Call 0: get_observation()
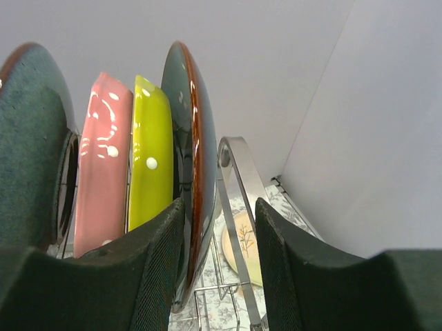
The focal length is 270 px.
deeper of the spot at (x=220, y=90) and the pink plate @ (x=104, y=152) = the spot at (x=220, y=90)
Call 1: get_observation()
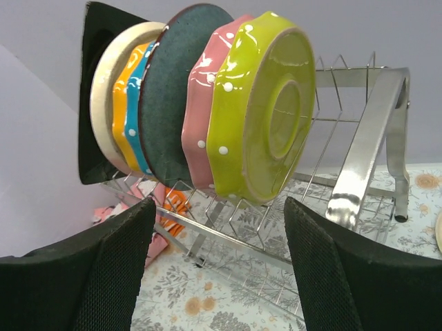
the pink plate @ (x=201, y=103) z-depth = 8.6 in
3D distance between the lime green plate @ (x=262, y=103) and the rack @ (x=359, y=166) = 3.5 in
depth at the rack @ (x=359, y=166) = 7.4 in
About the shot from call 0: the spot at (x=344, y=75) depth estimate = 22.9 in
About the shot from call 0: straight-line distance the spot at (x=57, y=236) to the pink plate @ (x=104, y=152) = 3.6 in
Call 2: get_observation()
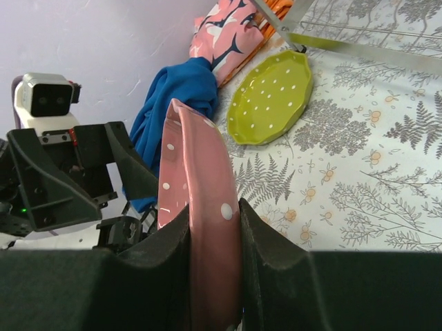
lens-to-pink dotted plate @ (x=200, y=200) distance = 4.2 in
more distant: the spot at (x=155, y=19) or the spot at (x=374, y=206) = the spot at (x=155, y=19)
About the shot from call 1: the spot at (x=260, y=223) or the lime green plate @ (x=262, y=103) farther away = the spot at (x=260, y=223)
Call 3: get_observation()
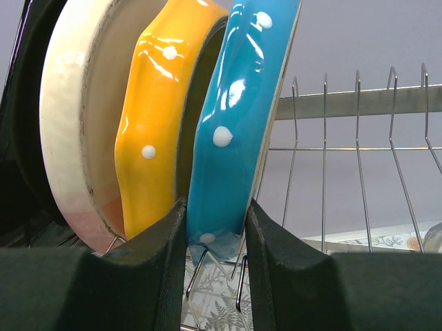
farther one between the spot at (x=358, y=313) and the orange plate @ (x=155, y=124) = the orange plate @ (x=155, y=124)
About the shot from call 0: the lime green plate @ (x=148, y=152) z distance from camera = 6.1 in
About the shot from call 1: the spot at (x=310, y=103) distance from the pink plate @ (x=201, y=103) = 6.1 in
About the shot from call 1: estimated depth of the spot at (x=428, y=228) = 20.2 in
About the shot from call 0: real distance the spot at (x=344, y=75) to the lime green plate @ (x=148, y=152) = 22.1 in
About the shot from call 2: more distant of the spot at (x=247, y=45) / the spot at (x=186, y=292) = the spot at (x=247, y=45)
